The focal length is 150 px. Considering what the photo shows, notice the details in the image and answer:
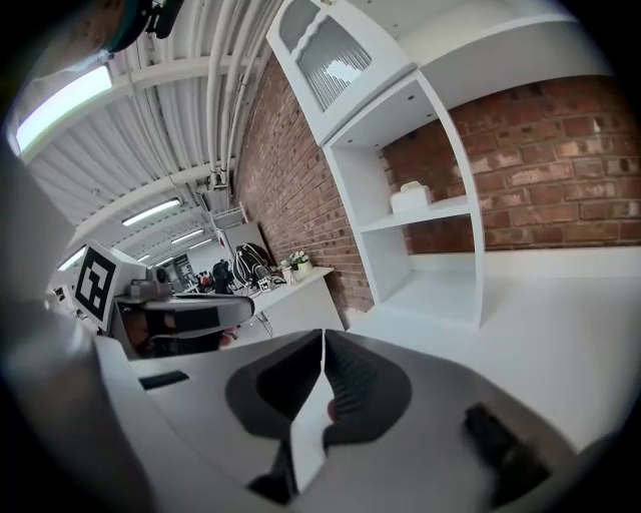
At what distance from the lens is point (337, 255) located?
1.06 m

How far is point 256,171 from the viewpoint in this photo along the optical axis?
5.417 ft

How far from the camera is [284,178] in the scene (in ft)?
3.96

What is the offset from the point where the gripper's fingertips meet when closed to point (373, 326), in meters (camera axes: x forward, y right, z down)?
(0.275, 0.146, 0.147)

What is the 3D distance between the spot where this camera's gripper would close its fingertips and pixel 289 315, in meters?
0.92

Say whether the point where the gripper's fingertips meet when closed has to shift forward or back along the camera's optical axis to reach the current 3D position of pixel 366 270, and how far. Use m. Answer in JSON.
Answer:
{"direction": "forward", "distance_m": 0.336}

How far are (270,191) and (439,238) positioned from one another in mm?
1564

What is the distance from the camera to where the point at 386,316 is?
1.308 ft

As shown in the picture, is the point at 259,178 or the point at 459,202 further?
the point at 259,178

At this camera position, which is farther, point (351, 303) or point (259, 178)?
point (259, 178)

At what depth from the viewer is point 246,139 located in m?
1.57

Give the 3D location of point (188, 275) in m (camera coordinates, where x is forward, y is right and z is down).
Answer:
(3.336, -3.660, 0.596)

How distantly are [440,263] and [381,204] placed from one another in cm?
29.5

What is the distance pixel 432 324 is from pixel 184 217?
533.7 cm

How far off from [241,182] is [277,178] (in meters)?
1.62

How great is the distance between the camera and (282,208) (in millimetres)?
1451

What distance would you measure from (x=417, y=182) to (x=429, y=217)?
0.21 m

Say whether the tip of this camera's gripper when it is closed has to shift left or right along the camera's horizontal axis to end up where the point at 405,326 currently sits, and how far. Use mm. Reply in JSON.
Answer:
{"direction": "right", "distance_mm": 216}

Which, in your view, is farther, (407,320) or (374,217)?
(374,217)

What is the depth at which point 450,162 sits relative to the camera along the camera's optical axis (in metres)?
0.37

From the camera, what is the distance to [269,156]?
50.02 inches

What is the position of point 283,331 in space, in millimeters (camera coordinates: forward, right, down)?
(917, -253, 513)

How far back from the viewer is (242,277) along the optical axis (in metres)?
1.18

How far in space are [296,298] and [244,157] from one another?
2127mm

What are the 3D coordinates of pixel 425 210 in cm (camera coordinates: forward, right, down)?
(27.3, 21.3, -8.8)

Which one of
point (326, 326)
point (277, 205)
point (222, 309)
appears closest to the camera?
point (222, 309)

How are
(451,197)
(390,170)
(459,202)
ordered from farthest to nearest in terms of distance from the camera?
(390,170), (451,197), (459,202)
